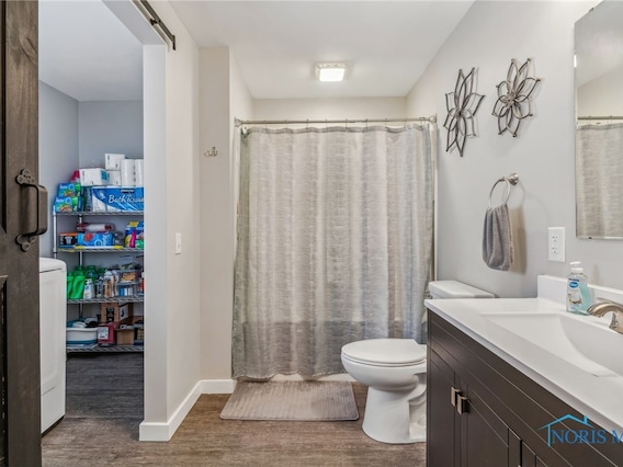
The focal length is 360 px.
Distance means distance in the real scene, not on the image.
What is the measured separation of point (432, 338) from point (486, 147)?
43.0 inches

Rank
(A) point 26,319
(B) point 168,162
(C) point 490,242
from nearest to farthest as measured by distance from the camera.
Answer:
(A) point 26,319 → (C) point 490,242 → (B) point 168,162

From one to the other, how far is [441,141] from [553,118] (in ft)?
4.06

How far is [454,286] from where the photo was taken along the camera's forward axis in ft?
6.92

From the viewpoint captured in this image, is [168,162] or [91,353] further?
[91,353]

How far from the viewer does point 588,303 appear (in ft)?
3.86

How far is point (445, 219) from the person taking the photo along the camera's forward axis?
250 cm

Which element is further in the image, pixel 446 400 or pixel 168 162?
pixel 168 162

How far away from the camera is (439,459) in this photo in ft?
4.33

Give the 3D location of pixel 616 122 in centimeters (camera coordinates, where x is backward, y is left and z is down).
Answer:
(-110, -94, -34)

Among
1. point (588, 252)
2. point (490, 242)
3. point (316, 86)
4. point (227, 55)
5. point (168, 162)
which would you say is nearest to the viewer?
point (588, 252)

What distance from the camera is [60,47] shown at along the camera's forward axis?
2664mm

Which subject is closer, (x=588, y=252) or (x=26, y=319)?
(x=26, y=319)

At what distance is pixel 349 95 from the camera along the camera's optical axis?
353 cm

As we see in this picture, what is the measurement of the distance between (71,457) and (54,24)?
260 centimetres

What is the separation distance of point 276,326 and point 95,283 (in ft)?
6.33

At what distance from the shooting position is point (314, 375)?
8.77ft

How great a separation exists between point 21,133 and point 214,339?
201 cm

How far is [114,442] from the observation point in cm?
198

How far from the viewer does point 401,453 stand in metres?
1.86

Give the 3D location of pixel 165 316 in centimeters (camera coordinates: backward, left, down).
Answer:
(-199, 81, 46)

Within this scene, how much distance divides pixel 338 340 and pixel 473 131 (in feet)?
5.47

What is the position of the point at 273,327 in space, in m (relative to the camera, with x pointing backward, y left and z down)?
(-2.65, 0.28, 0.69)
